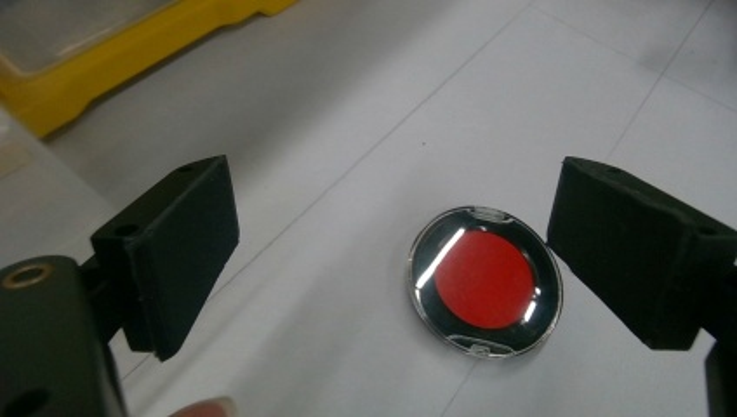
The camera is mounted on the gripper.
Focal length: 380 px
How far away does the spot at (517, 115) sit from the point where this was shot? 20.4 centimetres.
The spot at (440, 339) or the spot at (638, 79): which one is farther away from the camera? The spot at (638, 79).
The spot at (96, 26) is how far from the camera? 21.2 centimetres.
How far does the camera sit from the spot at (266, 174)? 17.5 centimetres.
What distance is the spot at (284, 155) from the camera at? 18.1 centimetres.
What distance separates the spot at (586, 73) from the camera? 22.5 centimetres.
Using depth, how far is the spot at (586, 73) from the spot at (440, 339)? 18.5 centimetres.
